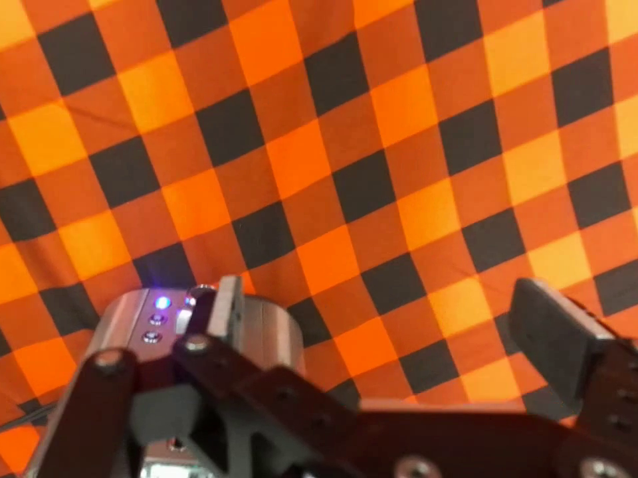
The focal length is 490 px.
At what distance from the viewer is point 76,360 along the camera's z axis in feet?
1.229

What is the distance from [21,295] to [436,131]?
0.325 meters

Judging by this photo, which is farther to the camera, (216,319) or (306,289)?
(306,289)

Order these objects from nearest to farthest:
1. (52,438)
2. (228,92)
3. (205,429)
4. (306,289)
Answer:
(52,438), (205,429), (228,92), (306,289)

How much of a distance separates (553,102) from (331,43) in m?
0.160

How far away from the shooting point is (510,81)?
34.4 cm

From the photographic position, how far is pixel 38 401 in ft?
1.240

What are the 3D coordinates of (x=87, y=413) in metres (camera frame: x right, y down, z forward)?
(-0.043, 0.033, 0.088)

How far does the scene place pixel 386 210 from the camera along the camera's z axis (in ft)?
1.194

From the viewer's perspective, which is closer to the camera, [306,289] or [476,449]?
[476,449]

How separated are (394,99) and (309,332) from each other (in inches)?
7.33

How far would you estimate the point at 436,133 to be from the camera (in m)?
0.350

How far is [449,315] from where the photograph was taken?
0.395 metres

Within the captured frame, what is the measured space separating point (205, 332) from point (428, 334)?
307mm

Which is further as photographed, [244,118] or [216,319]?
[244,118]

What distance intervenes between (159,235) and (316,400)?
0.953 ft

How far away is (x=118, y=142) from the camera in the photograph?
0.331 meters

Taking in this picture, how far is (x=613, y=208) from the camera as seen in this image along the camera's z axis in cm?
37.9

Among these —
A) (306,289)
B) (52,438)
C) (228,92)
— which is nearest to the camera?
(52,438)

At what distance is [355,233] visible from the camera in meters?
0.367

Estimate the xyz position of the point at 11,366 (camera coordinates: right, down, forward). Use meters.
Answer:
(-0.239, 0.099, 0.363)

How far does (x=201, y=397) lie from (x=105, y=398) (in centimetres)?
2.1

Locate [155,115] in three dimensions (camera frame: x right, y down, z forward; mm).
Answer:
(-112, -85, 328)
